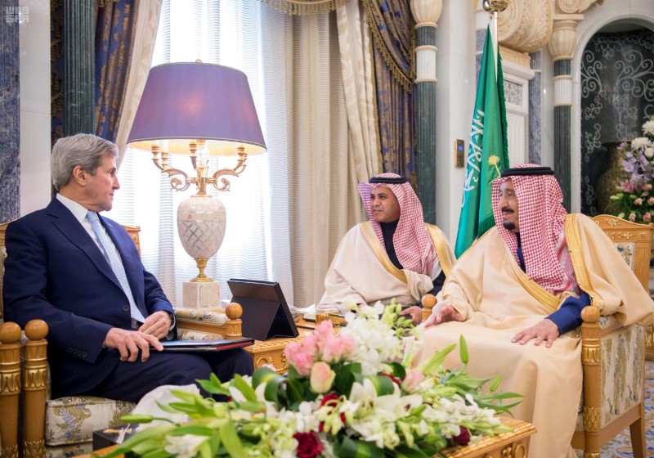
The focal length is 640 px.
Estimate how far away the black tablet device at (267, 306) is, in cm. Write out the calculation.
Opposite edges: (227, 281), (297, 335)
Actual size: about 40.8 cm
Apparent size = sqrt((297 - 227)^2 + (335 - 281)^2) = 88 px
Distance = focal length * actual size / apparent size = 640 * 40.8 / 88 = 296.7 cm
